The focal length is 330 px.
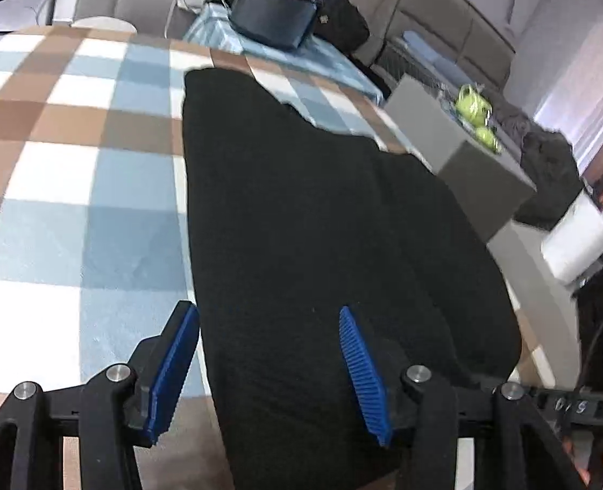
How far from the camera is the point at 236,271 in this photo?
22.3cm

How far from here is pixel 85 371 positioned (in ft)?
0.439

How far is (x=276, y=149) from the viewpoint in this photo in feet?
1.086

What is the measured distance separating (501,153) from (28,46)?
115.5 centimetres

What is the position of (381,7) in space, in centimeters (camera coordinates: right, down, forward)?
(65.6, -176.7, 196.4)

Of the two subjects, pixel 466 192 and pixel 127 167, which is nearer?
pixel 127 167

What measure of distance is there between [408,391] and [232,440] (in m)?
0.119

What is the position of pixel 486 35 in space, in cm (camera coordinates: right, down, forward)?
(185.1, -195.3, 232.9)

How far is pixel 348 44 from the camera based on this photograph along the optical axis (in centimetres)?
136.8

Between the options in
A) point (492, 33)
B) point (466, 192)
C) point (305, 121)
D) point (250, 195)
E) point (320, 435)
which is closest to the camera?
point (320, 435)

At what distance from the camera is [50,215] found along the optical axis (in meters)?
0.172

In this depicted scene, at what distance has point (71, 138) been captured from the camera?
21.8cm

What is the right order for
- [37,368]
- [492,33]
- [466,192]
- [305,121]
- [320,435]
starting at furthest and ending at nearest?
[492,33], [466,192], [305,121], [320,435], [37,368]

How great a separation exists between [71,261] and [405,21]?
275.8cm

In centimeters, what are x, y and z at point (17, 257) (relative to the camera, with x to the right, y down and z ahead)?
(-16.9, 1.1, 14.4)

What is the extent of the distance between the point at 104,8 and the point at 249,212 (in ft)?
5.450

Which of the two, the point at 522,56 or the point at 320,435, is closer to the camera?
the point at 320,435

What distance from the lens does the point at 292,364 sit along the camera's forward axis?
19.4 centimetres

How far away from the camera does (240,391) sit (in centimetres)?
17.2

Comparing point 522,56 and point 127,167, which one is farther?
point 522,56

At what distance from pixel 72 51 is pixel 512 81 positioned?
4.016 m

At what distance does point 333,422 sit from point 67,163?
26.5cm

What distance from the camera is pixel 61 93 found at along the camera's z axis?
0.794ft
